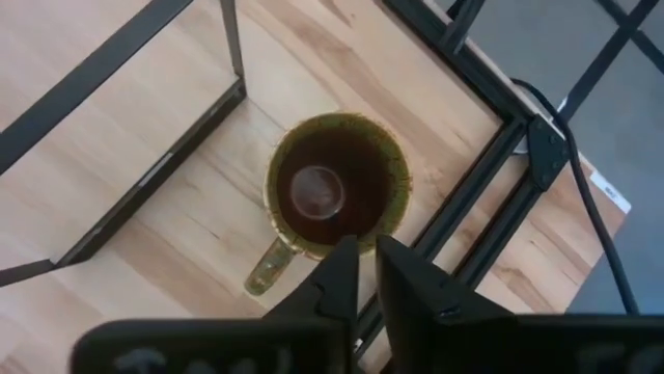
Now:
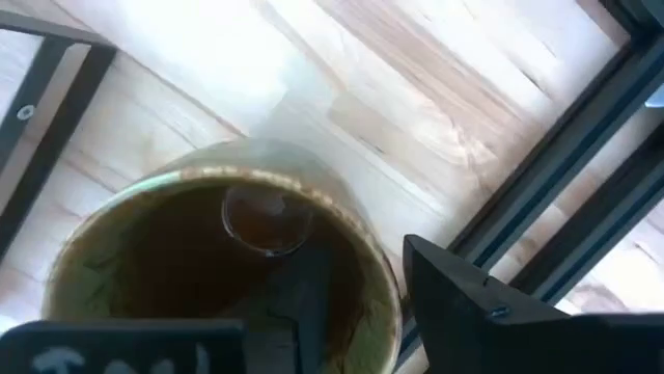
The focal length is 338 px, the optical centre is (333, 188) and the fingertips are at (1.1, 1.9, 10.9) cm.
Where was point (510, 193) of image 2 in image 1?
[454, 197]
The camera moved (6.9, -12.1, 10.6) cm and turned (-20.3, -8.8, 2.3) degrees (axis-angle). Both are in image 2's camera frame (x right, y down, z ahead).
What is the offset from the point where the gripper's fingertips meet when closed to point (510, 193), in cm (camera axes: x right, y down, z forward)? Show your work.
Same point in image 1: (454, 197)
Lens distortion: small
Without the rotation = (454, 197) rotated by (20.3, 8.8, -2.3) degrees = (524, 62)
Shift in y = 62 - 193 = -131 px
Pixels from centre = 62 - 188 = -126 px
Depth = (focal length × move down - pixels from centre × move ahead) / shift = (338 × (-12.1) - (-126) × 10.6) / (-131) = (-4089.8 - (-1335.6)) / (-131) = -2754.2 / (-131) = 21.0 cm
Right of the camera ≈ 11.2 cm
Down from the camera ≈ 0.3 cm
Offset = (right, down, depth) - fingertips = (11.2, 0.3, 21.0) - (1.1, 1.9, 10.9) = (10.1, -1.6, 10.1) cm
Between the fingers? no
